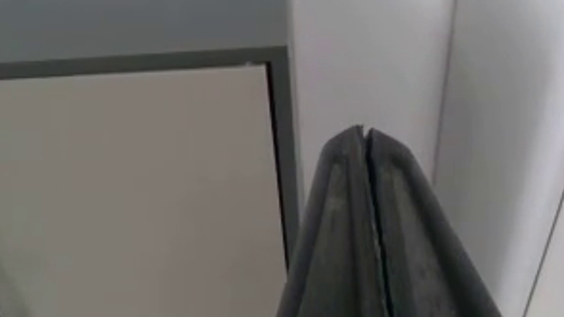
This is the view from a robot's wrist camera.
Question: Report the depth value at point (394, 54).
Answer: Around 69.1 cm.

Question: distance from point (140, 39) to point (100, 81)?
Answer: Looks like 3.5 cm.

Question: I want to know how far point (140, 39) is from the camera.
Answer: It's about 38.5 cm away.

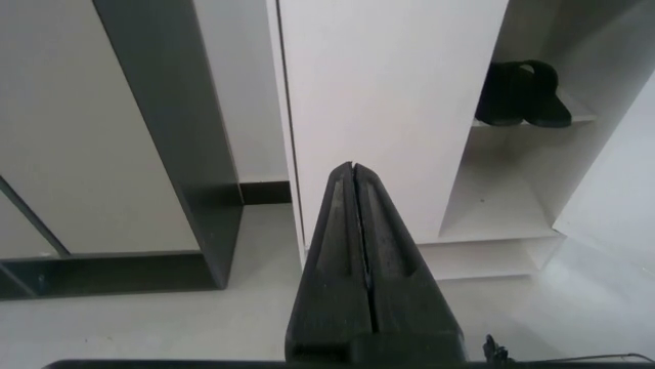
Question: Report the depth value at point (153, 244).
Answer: Around 62.2 cm.

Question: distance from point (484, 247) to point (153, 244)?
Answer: Looks like 69.9 cm.

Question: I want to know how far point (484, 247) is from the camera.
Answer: It's about 76.3 cm away.

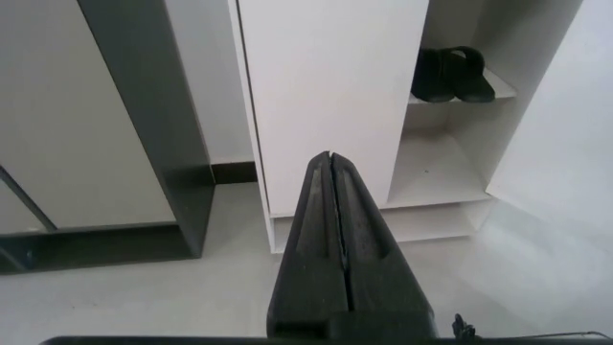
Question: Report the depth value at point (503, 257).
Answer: Around 75.1 cm.

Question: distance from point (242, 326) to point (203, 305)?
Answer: Looks like 10.1 cm.

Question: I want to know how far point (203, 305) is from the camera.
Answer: It's about 68.1 cm away.

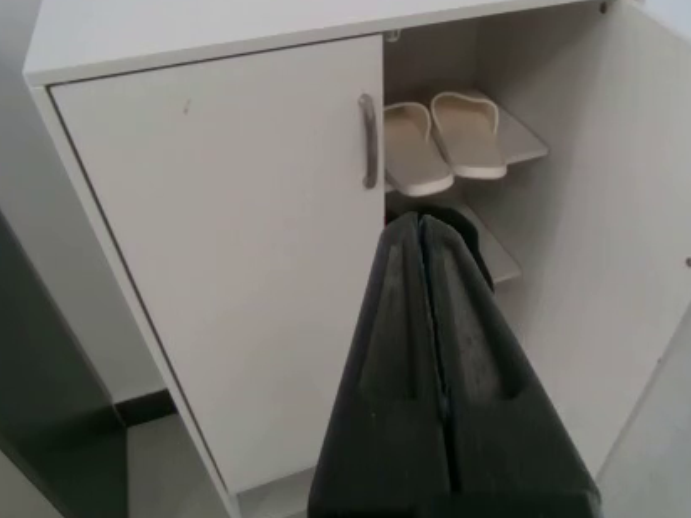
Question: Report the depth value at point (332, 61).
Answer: Around 48.8 cm.

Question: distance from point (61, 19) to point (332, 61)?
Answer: Looks like 25.4 cm.

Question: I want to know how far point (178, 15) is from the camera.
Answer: It's about 50.2 cm away.

